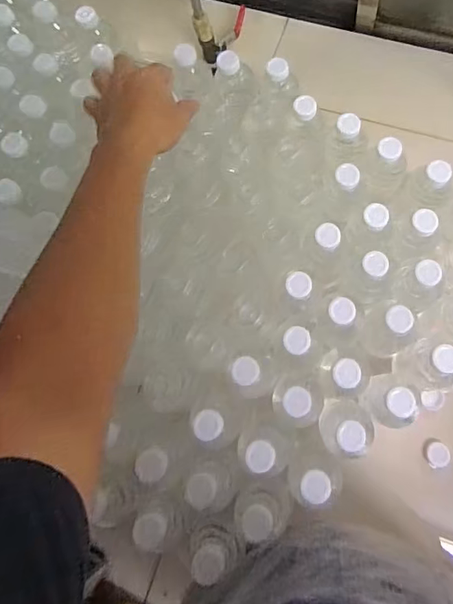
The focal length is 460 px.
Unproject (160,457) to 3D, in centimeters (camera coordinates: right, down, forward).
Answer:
(-5.9, 14.3, 47.8)

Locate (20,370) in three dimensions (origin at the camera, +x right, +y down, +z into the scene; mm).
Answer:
(-132, 42, 333)

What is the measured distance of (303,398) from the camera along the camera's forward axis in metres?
0.46

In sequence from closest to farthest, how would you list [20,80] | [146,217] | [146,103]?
[146,103] → [146,217] → [20,80]

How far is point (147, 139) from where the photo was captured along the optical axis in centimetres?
42.9

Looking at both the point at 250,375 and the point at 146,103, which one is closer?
the point at 146,103

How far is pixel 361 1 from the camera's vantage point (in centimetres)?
63.6

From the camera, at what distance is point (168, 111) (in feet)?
1.48

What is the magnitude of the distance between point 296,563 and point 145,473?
0.510 feet

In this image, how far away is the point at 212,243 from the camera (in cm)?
52.5

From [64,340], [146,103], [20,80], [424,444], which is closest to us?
[64,340]

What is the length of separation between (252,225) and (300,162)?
0.313 feet

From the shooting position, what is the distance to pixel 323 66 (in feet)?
2.48

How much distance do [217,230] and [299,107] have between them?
0.17 metres

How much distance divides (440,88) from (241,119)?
0.42 meters

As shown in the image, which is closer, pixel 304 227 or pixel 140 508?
pixel 140 508

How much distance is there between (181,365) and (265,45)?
0.56 meters

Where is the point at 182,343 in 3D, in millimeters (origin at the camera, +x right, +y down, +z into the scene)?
(-45, 41, 523)

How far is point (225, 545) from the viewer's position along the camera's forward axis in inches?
17.91

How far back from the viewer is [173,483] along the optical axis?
19.53 inches

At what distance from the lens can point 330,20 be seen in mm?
717

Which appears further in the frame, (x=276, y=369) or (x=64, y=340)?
(x=276, y=369)

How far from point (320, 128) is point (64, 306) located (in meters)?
0.38
